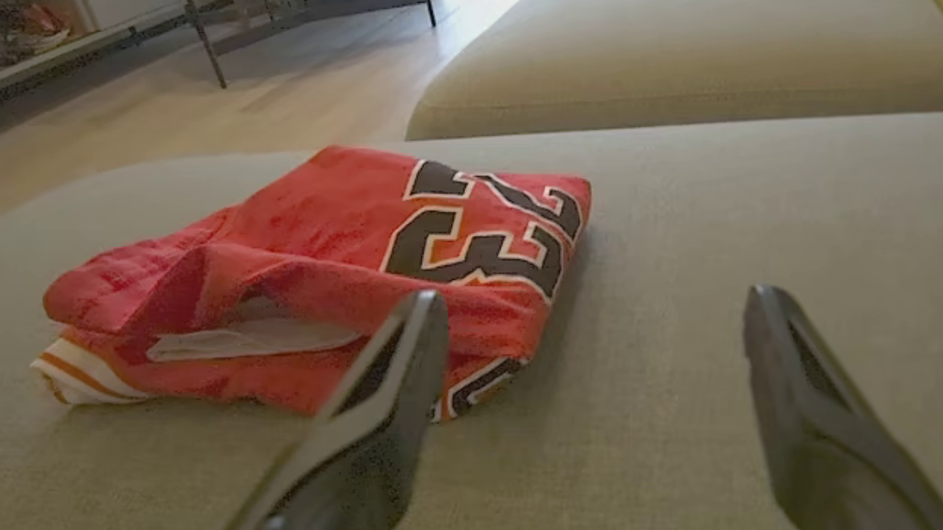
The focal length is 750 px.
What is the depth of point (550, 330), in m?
0.302
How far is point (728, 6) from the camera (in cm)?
79.4
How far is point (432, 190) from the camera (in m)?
0.305
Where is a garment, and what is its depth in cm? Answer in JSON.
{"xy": [376, 226], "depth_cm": 30.0}
